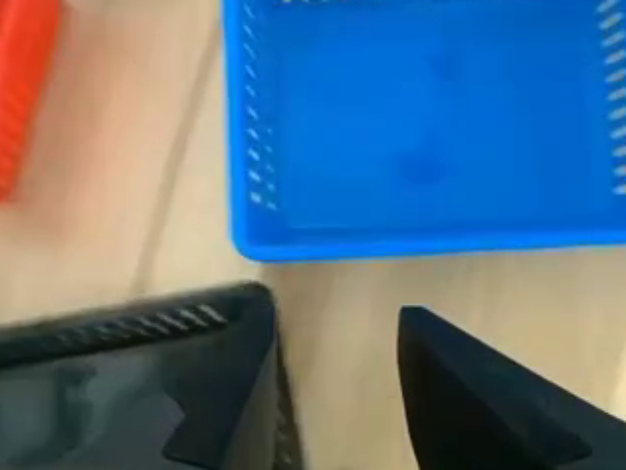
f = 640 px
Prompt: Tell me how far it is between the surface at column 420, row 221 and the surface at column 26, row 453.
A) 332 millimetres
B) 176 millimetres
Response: B

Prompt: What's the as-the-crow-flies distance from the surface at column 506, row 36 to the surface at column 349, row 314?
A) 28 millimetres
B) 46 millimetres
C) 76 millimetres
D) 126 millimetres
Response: D

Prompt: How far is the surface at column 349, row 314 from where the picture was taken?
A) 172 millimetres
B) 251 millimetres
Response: B

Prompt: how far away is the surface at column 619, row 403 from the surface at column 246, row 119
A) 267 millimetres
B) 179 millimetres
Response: B

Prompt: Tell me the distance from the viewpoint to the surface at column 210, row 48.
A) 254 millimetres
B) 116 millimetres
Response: A

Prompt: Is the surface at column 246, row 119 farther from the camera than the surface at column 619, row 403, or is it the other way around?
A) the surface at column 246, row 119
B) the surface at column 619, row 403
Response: B

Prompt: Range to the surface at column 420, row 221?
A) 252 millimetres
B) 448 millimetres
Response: A

